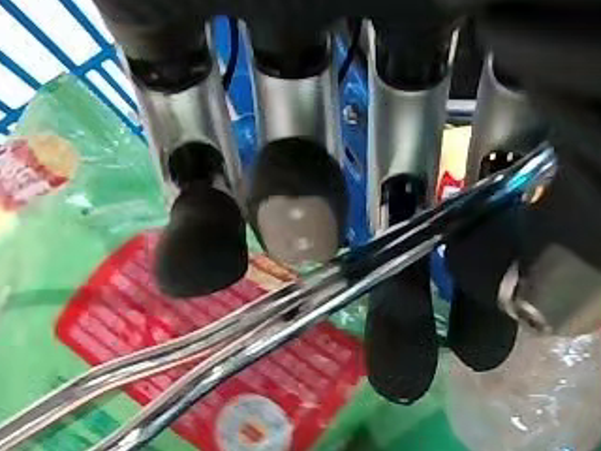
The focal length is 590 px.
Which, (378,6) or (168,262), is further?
(168,262)

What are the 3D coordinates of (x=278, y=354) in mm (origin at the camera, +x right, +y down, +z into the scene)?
(-6, 35, 156)

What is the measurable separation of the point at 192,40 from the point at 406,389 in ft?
0.249

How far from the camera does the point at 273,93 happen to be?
11.1cm

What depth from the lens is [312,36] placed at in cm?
9.2

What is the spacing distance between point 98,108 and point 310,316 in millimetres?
129

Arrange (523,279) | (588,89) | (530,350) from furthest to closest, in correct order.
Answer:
(530,350)
(523,279)
(588,89)

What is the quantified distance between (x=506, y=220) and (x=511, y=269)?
15 mm

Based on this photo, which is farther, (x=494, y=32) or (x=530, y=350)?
(x=530, y=350)

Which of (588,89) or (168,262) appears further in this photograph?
(168,262)

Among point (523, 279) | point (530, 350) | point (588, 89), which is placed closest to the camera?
point (588, 89)

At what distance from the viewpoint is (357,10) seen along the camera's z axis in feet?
0.249

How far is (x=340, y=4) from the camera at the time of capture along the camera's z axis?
7.5cm

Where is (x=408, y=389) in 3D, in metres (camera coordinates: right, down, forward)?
(0.023, 0.034, 0.119)

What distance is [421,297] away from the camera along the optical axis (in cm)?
12.2

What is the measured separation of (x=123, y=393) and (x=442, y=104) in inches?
4.17

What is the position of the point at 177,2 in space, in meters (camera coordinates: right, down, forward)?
(-0.015, -0.026, 0.079)

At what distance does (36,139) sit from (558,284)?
0.173 meters

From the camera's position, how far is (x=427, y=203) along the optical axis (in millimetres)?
131

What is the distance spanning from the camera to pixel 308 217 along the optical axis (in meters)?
0.111

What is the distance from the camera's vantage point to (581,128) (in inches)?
2.52

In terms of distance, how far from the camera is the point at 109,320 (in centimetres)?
16.7

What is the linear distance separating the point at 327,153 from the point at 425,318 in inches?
1.52
